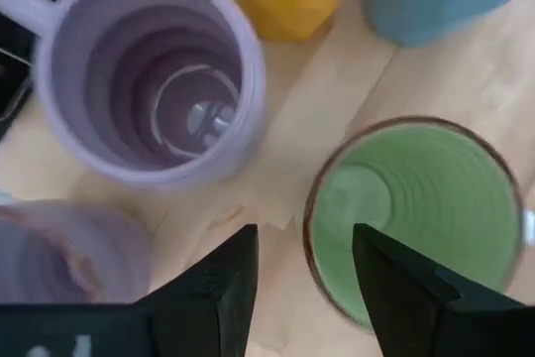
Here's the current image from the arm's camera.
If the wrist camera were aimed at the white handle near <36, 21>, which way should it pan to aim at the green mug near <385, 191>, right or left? Right.
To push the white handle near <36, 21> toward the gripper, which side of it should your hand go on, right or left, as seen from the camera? Left.
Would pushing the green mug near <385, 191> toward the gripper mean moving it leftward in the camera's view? Yes.
